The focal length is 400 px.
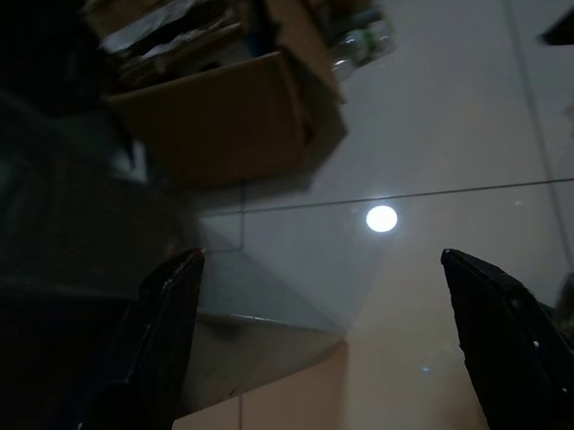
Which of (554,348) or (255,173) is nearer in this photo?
(554,348)

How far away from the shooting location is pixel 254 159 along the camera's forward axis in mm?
787

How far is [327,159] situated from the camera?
0.85 meters

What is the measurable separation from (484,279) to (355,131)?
798 mm

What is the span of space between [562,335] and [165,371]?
0.252 ft

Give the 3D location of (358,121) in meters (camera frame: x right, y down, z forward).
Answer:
(0.155, -0.204, 0.860)

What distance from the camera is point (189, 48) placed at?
50.9 cm

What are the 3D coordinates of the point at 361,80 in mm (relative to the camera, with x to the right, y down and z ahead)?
(165, -301, 878)

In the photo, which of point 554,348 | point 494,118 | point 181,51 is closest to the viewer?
point 554,348

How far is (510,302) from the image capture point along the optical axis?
79mm

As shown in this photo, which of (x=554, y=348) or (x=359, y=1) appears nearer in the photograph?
(x=554, y=348)

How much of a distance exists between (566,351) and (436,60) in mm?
908

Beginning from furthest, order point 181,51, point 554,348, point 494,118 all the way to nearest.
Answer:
1. point 494,118
2. point 181,51
3. point 554,348

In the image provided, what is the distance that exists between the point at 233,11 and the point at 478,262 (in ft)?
1.59

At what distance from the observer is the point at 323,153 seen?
2.813 feet

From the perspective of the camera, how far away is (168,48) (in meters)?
0.50

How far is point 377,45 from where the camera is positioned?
87.0cm

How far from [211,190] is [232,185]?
48 mm

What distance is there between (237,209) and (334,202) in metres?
0.21

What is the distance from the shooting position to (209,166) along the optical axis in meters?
0.79

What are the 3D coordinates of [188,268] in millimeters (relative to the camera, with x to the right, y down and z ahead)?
(-24, 13, 98)

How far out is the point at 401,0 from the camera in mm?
897

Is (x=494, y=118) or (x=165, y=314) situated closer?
(x=165, y=314)
